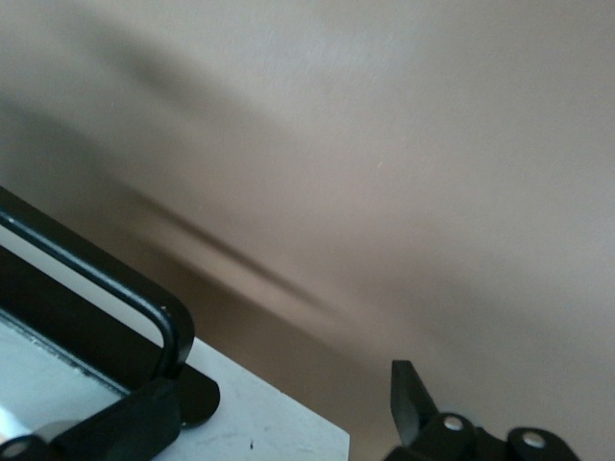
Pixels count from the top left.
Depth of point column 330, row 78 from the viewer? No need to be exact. about 25 centimetres
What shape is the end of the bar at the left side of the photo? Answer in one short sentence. It bends round in a smooth, rounded curve.
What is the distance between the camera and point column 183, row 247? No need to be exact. about 30 centimetres
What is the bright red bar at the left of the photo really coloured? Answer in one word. Black
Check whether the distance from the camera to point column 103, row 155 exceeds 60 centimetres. nope
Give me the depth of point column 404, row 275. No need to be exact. about 27 centimetres
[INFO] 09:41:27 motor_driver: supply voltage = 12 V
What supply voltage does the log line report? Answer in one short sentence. The log line reports a supply voltage of 12 V.
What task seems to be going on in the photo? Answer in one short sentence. The gripper seems to be near a handle, perhaps about to grasp it, though the task isn't certain.
